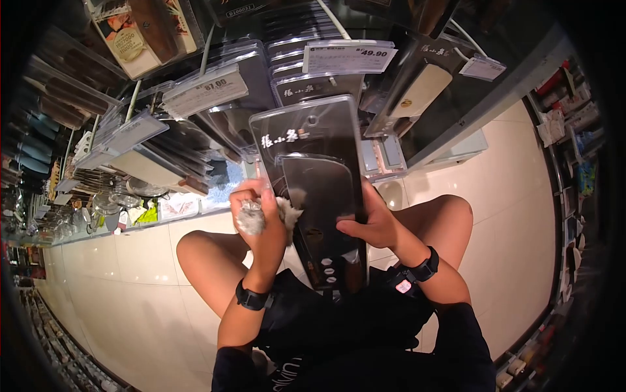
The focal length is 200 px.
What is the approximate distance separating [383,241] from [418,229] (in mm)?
201

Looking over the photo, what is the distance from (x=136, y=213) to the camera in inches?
26.15

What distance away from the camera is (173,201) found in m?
0.70

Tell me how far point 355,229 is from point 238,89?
22.5cm

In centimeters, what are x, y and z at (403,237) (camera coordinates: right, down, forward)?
(15.1, 6.5, 27.4)

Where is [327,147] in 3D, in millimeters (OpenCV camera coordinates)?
(28, -56, 234)

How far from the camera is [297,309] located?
375mm

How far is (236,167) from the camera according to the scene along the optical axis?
2.333 feet

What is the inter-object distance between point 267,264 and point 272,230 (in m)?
0.06

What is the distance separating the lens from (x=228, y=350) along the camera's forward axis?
26.1cm

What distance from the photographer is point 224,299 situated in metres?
0.34

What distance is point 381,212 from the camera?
27.1cm

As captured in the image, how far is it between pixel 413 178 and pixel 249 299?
81.4 centimetres

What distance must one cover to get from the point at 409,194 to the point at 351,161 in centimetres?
73.5

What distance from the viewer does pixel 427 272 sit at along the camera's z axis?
274mm

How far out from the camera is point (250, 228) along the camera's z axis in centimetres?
23.4

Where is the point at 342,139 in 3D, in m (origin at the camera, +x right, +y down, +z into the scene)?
(0.045, -0.065, 0.227)
